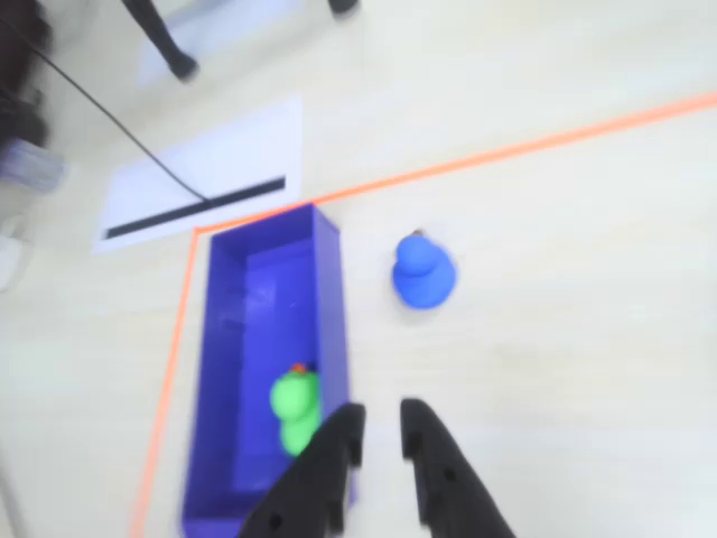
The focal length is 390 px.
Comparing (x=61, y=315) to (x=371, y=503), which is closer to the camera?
(x=371, y=503)

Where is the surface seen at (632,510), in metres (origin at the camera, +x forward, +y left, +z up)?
(0.205, -0.163, -0.116)

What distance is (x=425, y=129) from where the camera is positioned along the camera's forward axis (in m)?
0.394

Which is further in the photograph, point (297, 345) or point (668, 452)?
point (297, 345)

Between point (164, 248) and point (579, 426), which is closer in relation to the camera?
point (579, 426)

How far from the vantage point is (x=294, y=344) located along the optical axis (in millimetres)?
361

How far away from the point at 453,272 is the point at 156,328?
35.0 cm

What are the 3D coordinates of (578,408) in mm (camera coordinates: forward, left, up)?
(240, -155, -70)

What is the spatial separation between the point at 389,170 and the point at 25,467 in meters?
0.538

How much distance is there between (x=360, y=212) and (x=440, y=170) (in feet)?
0.281

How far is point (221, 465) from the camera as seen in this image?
31.9 cm

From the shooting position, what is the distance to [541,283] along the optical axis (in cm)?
28.6

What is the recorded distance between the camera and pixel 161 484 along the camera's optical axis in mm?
357

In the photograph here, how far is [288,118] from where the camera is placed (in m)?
0.502

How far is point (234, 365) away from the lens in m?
0.367

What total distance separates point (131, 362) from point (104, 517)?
6.37 inches

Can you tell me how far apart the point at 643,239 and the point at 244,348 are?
0.334 metres

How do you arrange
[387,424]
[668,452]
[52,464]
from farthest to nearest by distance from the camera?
[52,464]
[387,424]
[668,452]

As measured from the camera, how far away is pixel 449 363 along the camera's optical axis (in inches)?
11.42

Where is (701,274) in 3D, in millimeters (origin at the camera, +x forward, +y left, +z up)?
(242, -236, 13)

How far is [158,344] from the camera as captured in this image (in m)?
0.454

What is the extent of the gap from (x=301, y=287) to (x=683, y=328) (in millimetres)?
287

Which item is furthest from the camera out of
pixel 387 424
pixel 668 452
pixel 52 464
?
pixel 52 464
